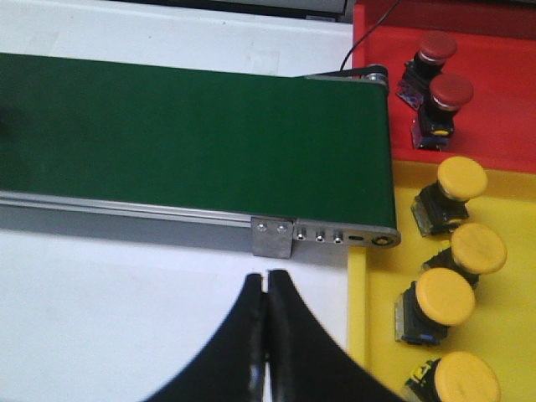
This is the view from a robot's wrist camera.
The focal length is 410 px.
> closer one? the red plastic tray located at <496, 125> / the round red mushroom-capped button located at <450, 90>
The round red mushroom-capped button.
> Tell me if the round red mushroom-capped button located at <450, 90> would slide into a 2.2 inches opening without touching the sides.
Yes.
